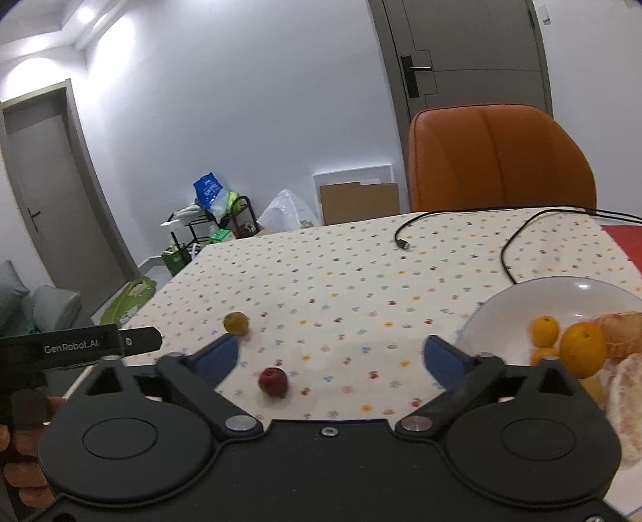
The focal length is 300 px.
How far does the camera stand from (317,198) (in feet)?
5.678

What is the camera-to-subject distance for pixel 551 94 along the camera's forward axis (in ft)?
3.474

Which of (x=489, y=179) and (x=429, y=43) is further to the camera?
(x=429, y=43)

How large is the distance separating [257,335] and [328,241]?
0.656ft

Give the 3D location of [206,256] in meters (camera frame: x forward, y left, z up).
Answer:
(0.527, 0.231, 0.016)

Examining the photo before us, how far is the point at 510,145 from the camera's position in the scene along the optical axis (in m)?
0.522

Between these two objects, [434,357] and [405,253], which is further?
[405,253]

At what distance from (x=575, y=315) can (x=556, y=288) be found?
0.031 metres

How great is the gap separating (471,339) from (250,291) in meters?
0.280

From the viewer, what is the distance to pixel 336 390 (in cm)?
22.5

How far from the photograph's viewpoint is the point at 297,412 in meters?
0.213

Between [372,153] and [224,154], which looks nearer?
[372,153]

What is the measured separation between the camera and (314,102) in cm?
147.8

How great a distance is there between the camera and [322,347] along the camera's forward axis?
270mm

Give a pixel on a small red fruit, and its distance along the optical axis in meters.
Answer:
(274, 381), 0.226 meters

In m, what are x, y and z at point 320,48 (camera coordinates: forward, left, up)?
(1.300, 0.050, 1.159)

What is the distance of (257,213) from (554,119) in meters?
1.925

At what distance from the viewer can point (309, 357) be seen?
0.861 ft
